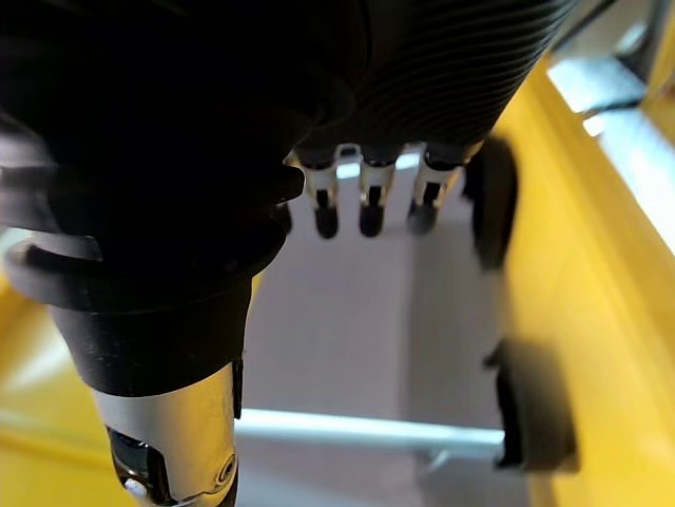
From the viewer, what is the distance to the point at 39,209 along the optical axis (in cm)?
4.9

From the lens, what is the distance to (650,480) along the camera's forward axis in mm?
215

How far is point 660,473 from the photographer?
0.679 ft

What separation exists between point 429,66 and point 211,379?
0.087m

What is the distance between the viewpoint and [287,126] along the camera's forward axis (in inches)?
2.37

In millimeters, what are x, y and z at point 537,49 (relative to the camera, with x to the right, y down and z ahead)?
(46, -49, 71)

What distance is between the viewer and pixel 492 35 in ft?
0.209

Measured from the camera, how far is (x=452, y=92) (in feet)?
0.251

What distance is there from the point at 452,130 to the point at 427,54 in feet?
0.094

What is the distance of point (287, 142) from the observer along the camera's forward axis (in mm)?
64

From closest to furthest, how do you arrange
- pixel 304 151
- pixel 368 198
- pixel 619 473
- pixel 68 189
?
pixel 68 189 → pixel 304 151 → pixel 368 198 → pixel 619 473

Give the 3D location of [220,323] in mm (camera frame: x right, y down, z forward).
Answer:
(-24, 12, 71)

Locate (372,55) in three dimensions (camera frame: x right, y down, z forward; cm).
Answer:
(0.9, -4.2, 6.3)

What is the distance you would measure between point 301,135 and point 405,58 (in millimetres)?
27

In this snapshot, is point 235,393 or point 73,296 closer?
point 73,296

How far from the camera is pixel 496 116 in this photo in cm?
8.9

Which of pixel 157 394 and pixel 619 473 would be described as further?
pixel 619 473

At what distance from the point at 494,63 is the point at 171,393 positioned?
10.4 cm

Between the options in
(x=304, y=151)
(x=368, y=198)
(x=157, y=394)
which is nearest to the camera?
(x=157, y=394)

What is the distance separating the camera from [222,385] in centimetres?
8.1

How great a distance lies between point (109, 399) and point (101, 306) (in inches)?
1.18

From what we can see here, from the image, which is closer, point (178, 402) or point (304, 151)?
point (178, 402)

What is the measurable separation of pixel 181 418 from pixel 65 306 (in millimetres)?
38
